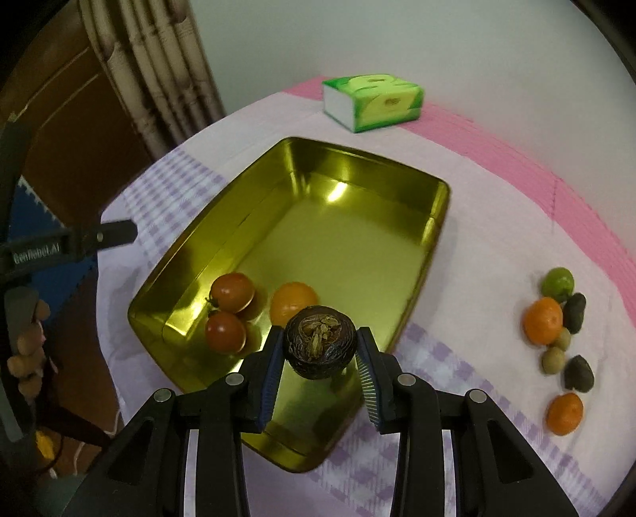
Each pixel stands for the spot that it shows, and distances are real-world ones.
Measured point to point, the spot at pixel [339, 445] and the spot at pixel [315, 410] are 1.2 inches apart.
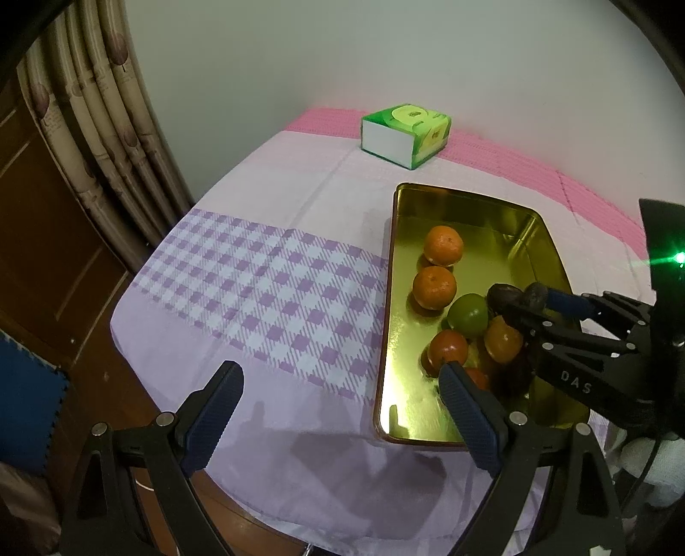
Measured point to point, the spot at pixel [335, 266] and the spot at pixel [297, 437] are 6.2 inches apart.
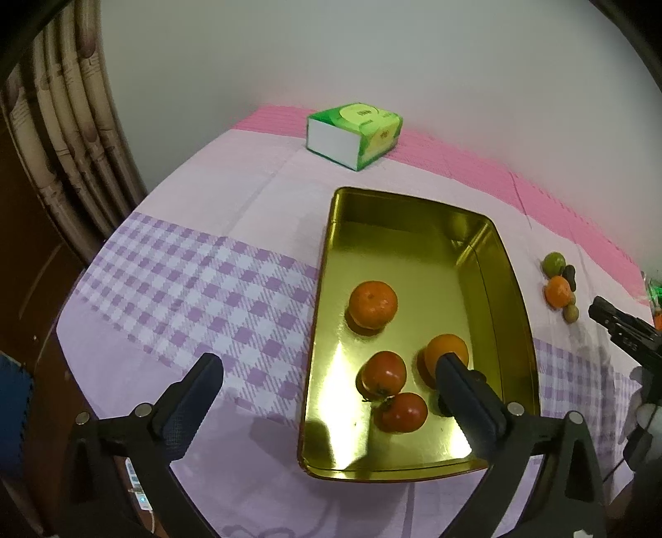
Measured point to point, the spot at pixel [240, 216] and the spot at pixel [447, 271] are 9.1 inches apart.
